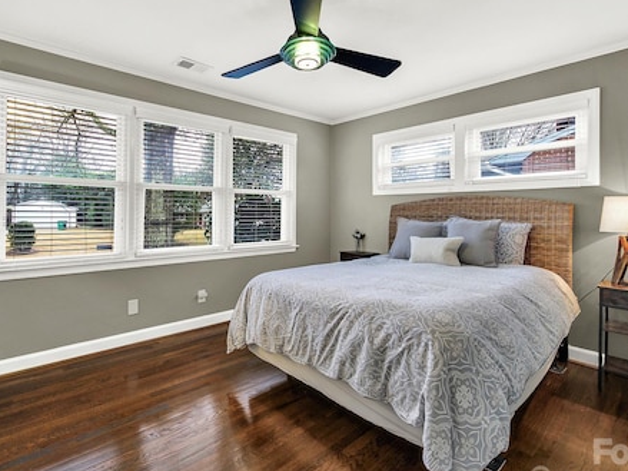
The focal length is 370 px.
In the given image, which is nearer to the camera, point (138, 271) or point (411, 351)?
point (411, 351)

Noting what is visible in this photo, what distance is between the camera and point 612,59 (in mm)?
3170

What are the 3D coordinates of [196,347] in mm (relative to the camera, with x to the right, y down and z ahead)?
(-1104, 1027, 3391)

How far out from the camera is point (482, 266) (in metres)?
3.27

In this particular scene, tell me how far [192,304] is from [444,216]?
113 inches

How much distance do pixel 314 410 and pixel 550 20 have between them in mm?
3137

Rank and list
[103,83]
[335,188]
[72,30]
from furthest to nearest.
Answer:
[335,188], [103,83], [72,30]

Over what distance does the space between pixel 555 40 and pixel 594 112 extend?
0.72 metres

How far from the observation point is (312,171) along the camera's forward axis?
200 inches

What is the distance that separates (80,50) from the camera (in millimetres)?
2895

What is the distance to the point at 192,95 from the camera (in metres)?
3.75

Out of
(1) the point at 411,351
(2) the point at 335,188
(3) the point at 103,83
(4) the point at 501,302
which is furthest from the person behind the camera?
(2) the point at 335,188

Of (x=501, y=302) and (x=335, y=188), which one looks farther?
(x=335, y=188)

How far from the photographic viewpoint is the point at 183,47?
2913 millimetres

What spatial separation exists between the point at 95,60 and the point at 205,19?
4.27 ft

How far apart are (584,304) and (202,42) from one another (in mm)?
3875

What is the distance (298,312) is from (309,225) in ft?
9.27

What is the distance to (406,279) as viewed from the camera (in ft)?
8.56

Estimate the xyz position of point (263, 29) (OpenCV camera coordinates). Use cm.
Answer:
(-38, -154, 265)

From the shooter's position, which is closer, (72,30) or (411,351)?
(411,351)

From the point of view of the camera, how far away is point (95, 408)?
2.31 meters

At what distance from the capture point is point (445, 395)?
166cm

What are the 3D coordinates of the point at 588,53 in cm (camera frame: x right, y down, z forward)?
(230, -155, 325)
